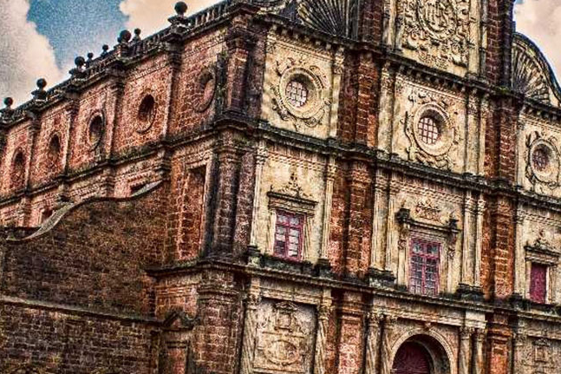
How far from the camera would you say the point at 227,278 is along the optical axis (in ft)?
95.9

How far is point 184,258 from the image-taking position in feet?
99.8

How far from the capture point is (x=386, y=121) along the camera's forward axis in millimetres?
32924

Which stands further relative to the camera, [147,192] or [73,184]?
[73,184]

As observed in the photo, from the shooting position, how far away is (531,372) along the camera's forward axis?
3508 cm

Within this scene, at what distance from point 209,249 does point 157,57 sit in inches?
285

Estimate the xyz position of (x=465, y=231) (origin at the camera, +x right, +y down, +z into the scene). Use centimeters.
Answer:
(557, 133, 3422)

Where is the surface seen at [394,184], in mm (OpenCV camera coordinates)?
(3320, -78, 32856)

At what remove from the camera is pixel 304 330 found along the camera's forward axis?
1208 inches

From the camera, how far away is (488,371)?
3392cm

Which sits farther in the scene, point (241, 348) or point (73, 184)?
point (73, 184)

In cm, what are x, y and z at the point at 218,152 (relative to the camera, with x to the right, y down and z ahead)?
(-164, -91, 2982)

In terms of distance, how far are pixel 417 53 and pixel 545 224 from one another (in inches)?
285

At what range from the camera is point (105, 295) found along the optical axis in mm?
30257

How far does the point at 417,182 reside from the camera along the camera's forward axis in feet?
110

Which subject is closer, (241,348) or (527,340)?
(241,348)

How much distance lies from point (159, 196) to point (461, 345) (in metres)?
9.92

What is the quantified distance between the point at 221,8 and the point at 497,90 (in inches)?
371

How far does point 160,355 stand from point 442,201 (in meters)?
9.72

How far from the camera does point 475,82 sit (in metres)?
35.1

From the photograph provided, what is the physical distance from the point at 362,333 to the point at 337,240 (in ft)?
8.65
